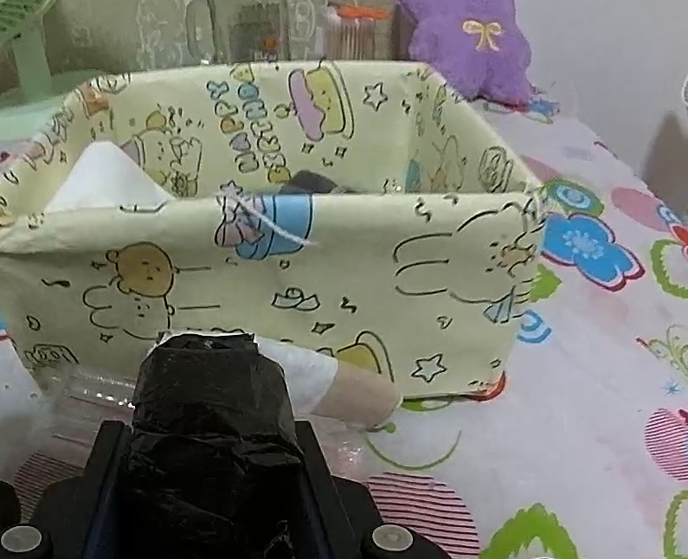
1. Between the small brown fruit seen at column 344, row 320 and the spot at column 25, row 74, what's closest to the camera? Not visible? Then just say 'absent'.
absent
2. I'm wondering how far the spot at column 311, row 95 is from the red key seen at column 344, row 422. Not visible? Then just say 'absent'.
absent
3. Where in the image can you see the yellow fabric bin? Not visible? Then just say 'absent'.
column 260, row 264
